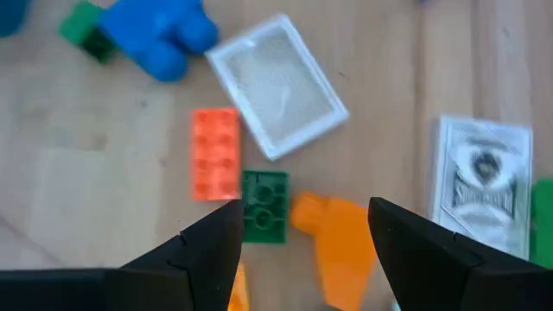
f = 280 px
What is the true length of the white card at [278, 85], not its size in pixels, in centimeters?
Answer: About 9.3 centimeters.
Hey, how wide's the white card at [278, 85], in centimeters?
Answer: 6.5 centimeters or so.
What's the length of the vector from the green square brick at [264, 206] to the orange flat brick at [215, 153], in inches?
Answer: About 1.9 inches apart.
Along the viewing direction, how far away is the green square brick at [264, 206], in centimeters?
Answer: 18.3 centimeters.
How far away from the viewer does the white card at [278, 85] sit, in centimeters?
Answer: Maybe 19.9 centimeters.
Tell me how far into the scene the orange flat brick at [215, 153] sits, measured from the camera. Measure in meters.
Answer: 0.188 meters.
